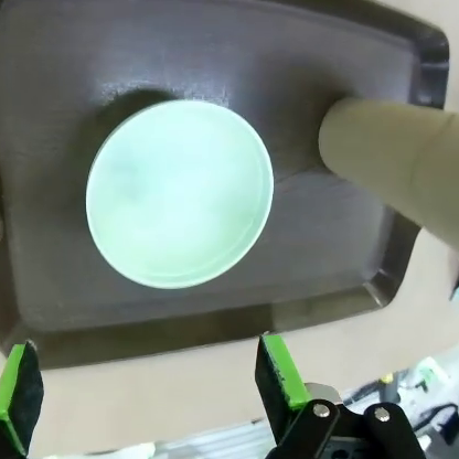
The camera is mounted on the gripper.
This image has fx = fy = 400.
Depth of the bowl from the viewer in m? 0.249 meters
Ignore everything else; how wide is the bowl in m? 0.114 meters
